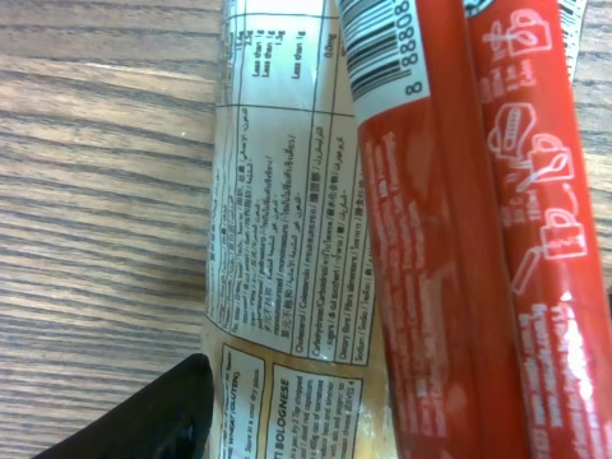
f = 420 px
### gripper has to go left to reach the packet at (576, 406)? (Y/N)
N

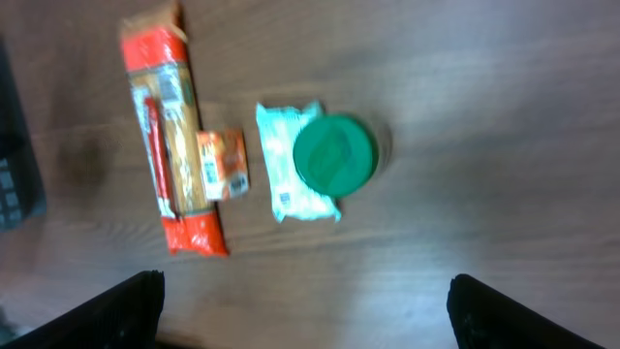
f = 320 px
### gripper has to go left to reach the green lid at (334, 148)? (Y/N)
N

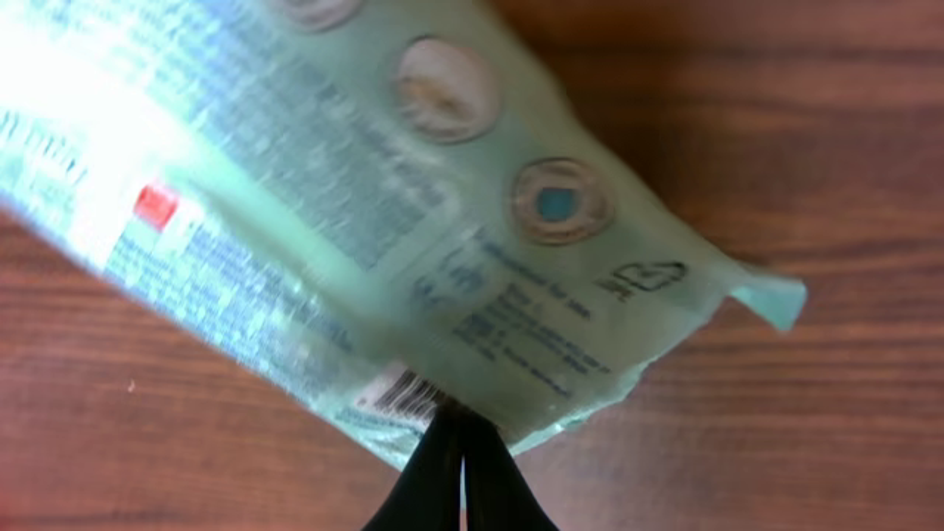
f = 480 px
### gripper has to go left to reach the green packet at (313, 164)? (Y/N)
Y

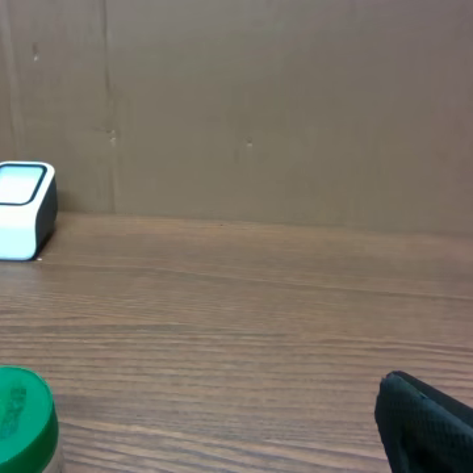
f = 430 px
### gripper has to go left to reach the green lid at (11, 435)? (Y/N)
Y

